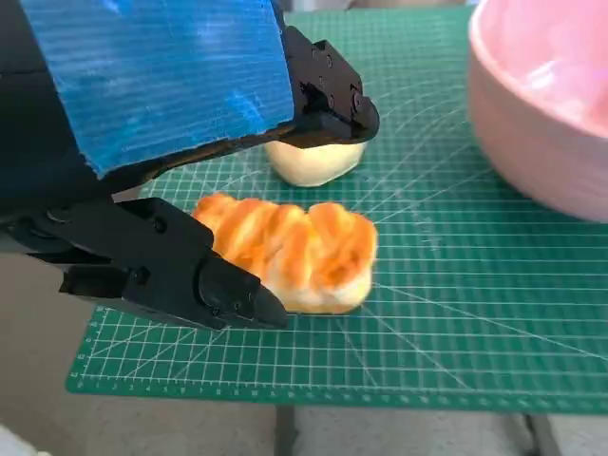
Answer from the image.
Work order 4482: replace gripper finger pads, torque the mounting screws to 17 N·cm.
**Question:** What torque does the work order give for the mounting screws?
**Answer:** The work order gives a torque of 17 N·cm for the mounting screws.

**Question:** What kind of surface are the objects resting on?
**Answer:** They are resting on a green mat marked with a grid of pale lines.

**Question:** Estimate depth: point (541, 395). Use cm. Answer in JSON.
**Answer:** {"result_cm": 18.2}

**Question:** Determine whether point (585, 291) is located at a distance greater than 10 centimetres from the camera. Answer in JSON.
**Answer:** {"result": true}

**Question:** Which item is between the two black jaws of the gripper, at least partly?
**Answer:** The golden-brown ridged loaf.

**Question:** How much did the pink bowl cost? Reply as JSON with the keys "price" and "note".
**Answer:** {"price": null, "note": "The price can't be told from the photo."}

